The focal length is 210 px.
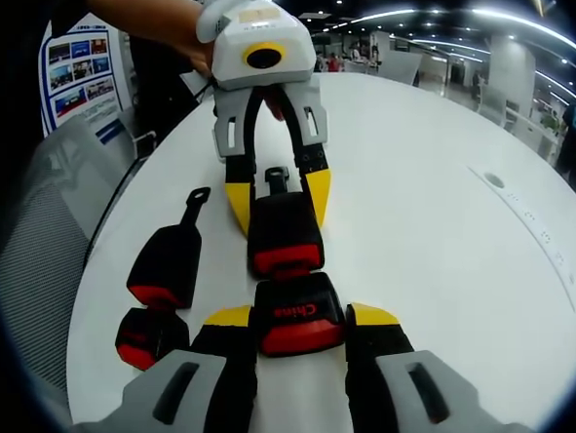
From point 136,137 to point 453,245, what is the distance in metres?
2.375

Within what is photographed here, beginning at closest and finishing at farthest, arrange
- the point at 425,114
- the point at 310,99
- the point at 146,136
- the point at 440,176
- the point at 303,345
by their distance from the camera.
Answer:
the point at 303,345
the point at 310,99
the point at 440,176
the point at 425,114
the point at 146,136

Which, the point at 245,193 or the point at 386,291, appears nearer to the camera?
the point at 386,291

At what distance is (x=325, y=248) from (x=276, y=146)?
0.210m

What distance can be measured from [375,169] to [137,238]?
308mm

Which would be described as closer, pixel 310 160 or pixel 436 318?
pixel 436 318

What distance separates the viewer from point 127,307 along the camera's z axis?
0.134 metres

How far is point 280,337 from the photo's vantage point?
93mm

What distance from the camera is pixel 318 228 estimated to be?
143mm

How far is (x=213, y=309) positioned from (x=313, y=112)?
176 millimetres

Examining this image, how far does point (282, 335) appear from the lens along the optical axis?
3.69 inches

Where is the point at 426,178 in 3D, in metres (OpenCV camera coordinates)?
(0.176, -0.048, 0.217)

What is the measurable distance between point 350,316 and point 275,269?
0.200 feet

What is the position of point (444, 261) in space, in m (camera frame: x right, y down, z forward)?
(0.132, 0.038, 0.134)

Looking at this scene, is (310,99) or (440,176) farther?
(440,176)

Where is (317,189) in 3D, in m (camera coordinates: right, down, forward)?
(0.024, -0.022, 0.170)

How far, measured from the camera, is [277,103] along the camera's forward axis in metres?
0.179

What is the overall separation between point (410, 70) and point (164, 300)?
5.764 feet

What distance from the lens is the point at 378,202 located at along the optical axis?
0.196 m

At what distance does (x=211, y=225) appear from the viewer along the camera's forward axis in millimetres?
200

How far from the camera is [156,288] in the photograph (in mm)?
114

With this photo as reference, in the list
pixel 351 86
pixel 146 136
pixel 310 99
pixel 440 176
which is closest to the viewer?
pixel 310 99

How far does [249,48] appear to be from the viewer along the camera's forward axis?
0.101 meters
